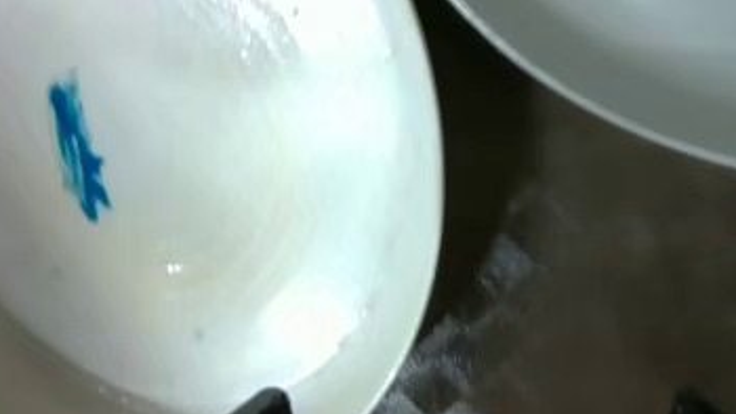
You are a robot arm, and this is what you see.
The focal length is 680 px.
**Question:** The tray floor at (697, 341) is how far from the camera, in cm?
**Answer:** roughly 14.2cm

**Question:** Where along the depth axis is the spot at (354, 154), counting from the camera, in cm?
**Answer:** roughly 16.4cm

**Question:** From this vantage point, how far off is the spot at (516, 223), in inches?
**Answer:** roughly 6.0in

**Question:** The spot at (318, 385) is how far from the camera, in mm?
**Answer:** roughly 184mm

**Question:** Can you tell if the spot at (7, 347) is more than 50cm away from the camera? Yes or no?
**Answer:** no

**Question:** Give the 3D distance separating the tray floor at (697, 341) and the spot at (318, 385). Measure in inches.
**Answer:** roughly 3.8in

